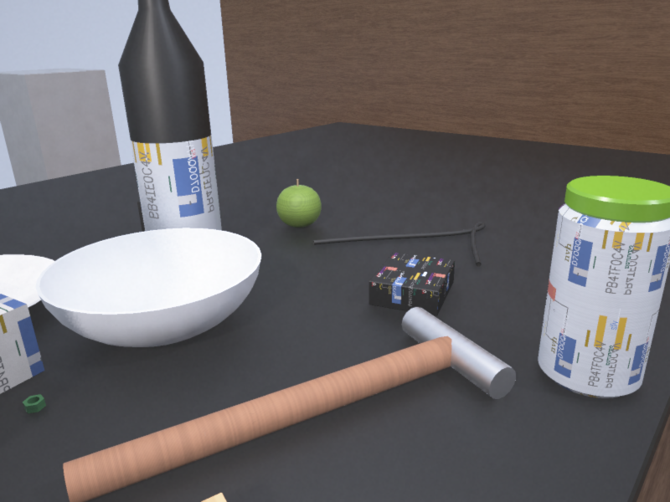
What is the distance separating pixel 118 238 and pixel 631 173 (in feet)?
3.048

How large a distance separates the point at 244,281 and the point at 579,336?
269 mm

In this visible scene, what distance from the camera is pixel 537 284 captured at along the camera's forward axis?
57.7 centimetres

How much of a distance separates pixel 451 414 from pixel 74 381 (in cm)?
29.8

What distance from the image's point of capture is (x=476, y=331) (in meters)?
0.489

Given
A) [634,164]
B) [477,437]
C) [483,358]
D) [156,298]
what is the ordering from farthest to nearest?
[634,164]
[156,298]
[483,358]
[477,437]

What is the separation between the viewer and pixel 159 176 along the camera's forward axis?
1.877 ft

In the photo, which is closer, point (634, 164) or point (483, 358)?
point (483, 358)

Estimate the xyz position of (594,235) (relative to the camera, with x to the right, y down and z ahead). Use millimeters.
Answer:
(172, -10, 354)

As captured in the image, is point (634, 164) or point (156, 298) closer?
point (156, 298)

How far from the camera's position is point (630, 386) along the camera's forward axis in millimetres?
388

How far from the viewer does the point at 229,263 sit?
22.29 inches

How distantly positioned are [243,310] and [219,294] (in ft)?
0.339

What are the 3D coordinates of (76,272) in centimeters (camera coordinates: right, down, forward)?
(-25.6, 2.1, 52.6)

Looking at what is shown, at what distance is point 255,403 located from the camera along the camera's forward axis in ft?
1.178

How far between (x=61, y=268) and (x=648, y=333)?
1.652 ft

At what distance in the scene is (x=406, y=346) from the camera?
468 mm

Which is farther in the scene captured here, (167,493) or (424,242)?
(424,242)

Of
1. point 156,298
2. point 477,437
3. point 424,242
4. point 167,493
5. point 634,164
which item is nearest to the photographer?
point 167,493

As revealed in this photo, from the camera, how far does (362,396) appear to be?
0.390 m

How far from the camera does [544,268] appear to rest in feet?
2.021

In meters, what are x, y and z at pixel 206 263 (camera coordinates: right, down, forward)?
(-0.140, 0.014, 0.580)

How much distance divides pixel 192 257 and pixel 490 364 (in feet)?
1.120
